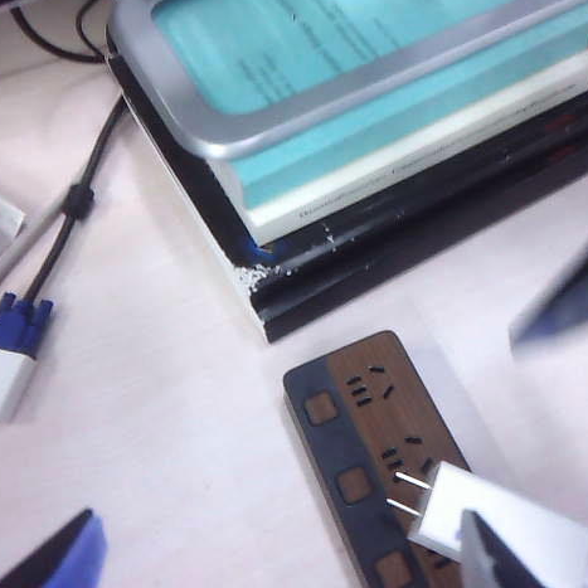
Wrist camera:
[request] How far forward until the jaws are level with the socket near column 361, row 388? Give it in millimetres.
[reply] About 178 mm along the axis.
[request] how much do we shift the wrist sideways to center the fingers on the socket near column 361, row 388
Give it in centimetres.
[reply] That's 2.2 cm to the right.
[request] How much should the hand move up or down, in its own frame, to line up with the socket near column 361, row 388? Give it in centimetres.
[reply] You'd move 11.7 cm down.
